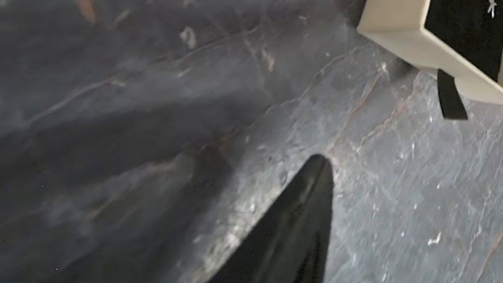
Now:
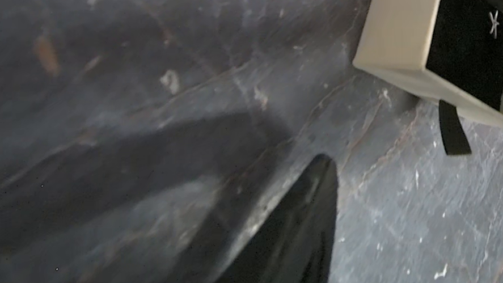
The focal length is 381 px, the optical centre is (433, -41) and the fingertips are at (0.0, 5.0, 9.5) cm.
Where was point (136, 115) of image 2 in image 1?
[159, 63]
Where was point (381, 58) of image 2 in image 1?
[385, 23]
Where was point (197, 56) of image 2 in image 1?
[212, 17]
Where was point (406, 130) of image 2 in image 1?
[402, 103]
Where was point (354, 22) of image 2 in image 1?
out of view
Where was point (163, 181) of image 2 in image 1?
[181, 123]
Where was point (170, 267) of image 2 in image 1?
[185, 200]
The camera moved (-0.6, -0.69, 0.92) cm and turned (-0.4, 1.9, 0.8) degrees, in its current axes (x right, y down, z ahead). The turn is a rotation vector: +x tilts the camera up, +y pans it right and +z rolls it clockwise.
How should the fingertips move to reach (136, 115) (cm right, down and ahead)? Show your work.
In image 1: (159, 63)
Lens distortion: small
With the camera's turn undone = (159, 63) rotated by (0.4, -1.9, -0.8) degrees = (141, 67)
Disparity in y = 67 - 115 = -48 px
Pixels from centre = 67 - (-41) = 108 px
Depth = (focal length * move down - pixels from centre * move ahead) / disparity = (381 * (-0.69) - 108 * 0.92) / (-48) = (-262.89 - 99.36) / (-48) = -362.25 / (-48) = 7.5 cm
Right of the camera: about -5.9 cm
Down from the camera: about 2.9 cm
From the fingertips = (right, down, depth) - fingertips = (-5.9, 2.9, 7.5) - (0.0, 5.0, 9.5) = (-5.9, -2.1, -2.0) cm
Between the fingers? no
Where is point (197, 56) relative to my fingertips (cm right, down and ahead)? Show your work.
In image 1: (212, 17)
Lens distortion: small
With the camera's turn undone = (212, 17) rotated by (0.4, -1.9, -0.8) degrees = (196, 19)
Disparity in y = 19 - 56 = -37 px
Pixels from centre = 19 - (-41) = 60 px
Depth = (focal length * move down - pixels from centre * move ahead) / disparity = (381 * (-0.69) - 60 * 0.92) / (-37) = (-262.89 - 55.2) / (-37) = -318.09 / (-37) = 8.6 cm
Right of the camera = (x - centre x) * depth / focal length = (197 - 433) * 8.6 / 381 = -5.3 cm
Down from the camera = (y - centre y) * depth / focal length = (56 - (-41)) * 8.6 / 381 = 2.2 cm
From the fingertips = (right, down, depth) - fingertips = (-5.3, 2.2, 8.6) - (0.0, 5.0, 9.5) = (-5.3, -2.8, -0.9) cm
Between the fingers? no
